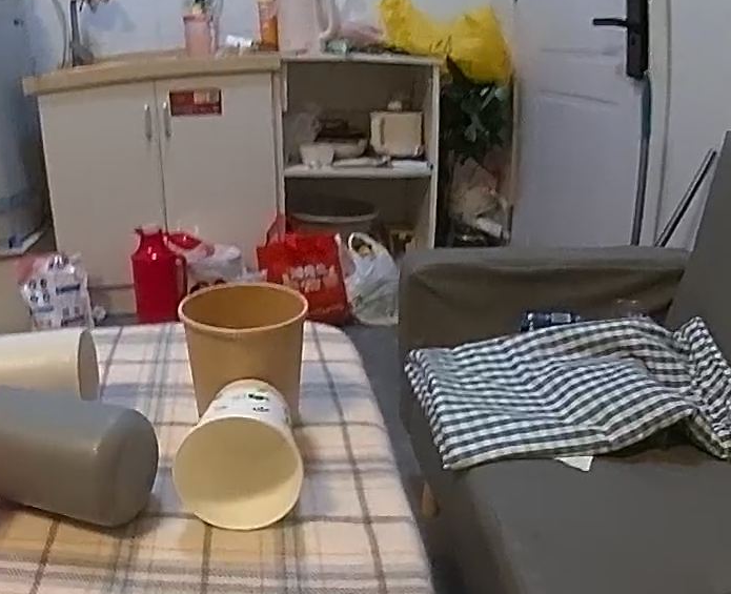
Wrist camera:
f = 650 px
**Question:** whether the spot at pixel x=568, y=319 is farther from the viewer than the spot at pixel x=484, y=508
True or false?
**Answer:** True

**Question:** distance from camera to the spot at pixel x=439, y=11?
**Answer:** Approx. 2.20 meters

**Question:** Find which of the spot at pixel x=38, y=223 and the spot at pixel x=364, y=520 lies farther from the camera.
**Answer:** The spot at pixel x=38, y=223

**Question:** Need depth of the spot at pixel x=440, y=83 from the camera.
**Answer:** Approx. 2.03 meters

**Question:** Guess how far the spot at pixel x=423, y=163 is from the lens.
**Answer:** Approx. 2.09 meters

